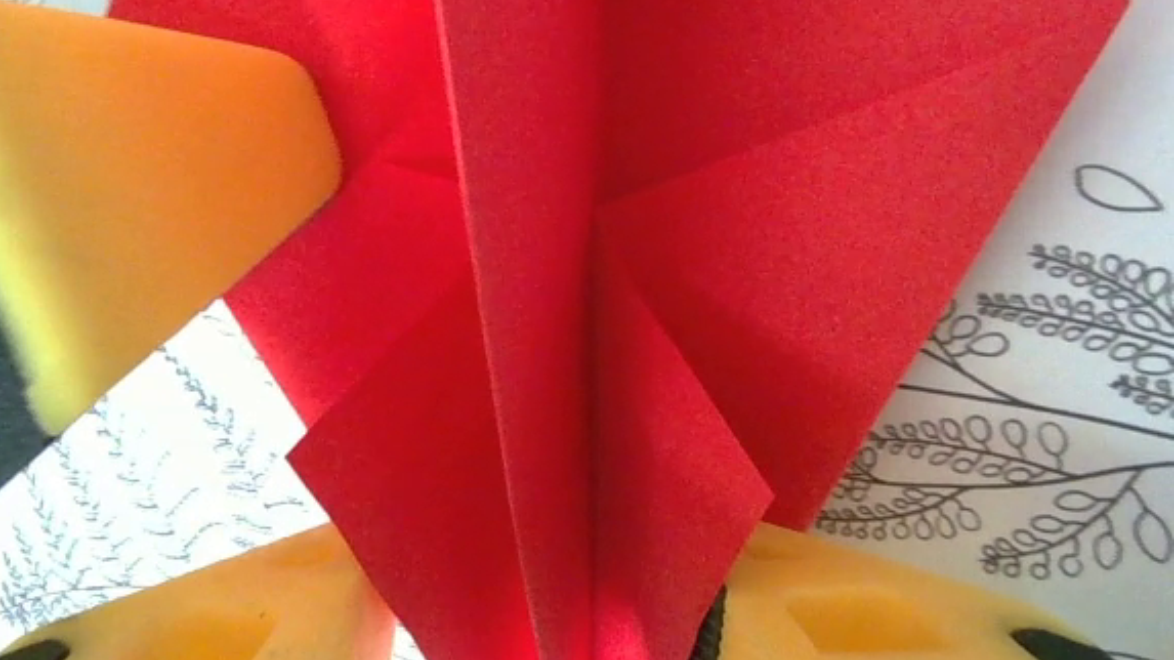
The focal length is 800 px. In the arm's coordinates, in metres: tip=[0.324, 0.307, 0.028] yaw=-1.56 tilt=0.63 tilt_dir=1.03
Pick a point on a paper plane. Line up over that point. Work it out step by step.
Paper plane: pixel (683, 58)
Going straight down, the gripper lands at: (534, 546)
Gap right in the image ≈ 0.016 m
Gap up in the image ≈ 0.056 m
Image right, in the arm's axes = (cos(yaw), sin(yaw)) = (cos(-1.56), sin(-1.56)) = (0.011, -1.000)
Image up, in the arm's axes = (-sin(yaw), cos(yaw)) = (1.000, 0.011)
Move = gap right × image right + gap up × image up = 0.016 × (0.011, -1.000) + 0.056 × (1.000, 0.011) = (0.056, -0.015) m
Target = tip + move = (0.324, 0.307) + (0.056, -0.015) = (0.380, 0.292) m
Distance to move = √(0.056² + (-0.015)²) = 0.058 m
Already lined up (within 0.02 m)? 0.058 ≥ 0.02, so no
